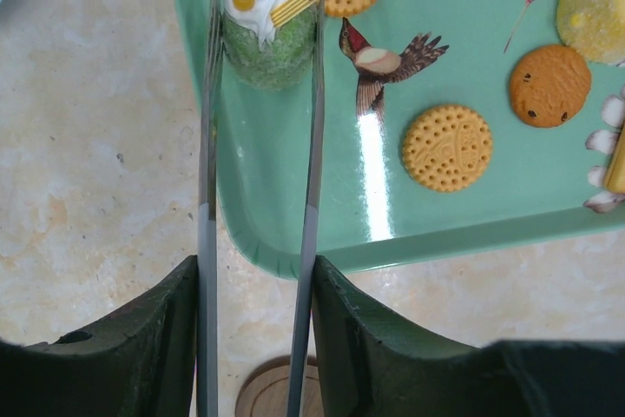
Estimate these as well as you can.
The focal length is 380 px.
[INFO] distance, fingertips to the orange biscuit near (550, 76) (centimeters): 19
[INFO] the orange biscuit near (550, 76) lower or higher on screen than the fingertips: higher
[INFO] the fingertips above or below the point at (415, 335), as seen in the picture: above
